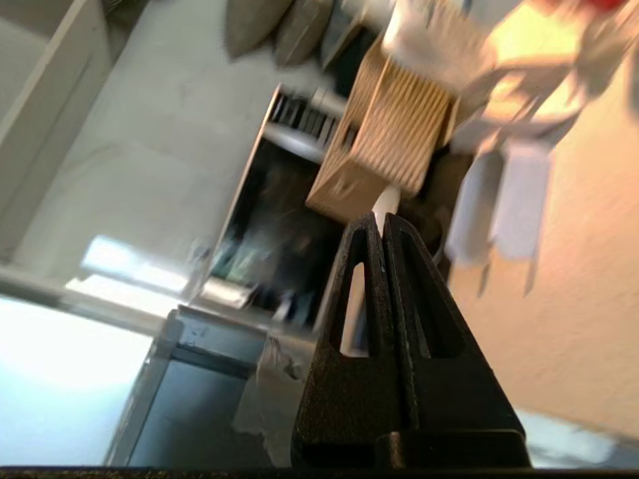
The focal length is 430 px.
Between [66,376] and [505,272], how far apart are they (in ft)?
1.939

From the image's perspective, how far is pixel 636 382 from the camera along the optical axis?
311mm

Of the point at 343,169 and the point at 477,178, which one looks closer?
the point at 477,178

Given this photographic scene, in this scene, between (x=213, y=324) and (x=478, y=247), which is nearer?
(x=478, y=247)

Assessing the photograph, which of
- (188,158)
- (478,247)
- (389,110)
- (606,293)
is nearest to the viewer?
(606,293)

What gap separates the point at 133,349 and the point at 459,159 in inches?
23.07

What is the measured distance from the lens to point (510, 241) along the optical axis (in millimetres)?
458

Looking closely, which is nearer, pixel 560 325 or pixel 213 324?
pixel 560 325

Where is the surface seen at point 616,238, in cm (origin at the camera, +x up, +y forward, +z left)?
(0.1, 37.6, -26.8)

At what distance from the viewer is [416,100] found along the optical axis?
0.780 metres

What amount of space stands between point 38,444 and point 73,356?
0.367 feet

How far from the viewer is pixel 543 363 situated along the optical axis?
1.309ft

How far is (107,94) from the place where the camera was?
1.395 metres

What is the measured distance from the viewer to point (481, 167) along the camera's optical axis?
550mm

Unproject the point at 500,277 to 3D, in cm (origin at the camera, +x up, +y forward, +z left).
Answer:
(-4.5, 50.7, -21.7)

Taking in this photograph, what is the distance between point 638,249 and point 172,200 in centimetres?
132.3

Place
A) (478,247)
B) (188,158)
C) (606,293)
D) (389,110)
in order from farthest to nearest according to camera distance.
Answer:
(188,158)
(389,110)
(478,247)
(606,293)

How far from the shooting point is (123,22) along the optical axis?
1413 mm

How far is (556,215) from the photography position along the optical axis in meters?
0.458

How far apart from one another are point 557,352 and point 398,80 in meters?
0.553

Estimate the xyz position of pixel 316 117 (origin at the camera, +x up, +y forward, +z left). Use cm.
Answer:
(29.3, 103.9, 0.7)

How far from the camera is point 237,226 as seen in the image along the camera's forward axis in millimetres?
988

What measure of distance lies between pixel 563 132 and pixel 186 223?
1.194 m
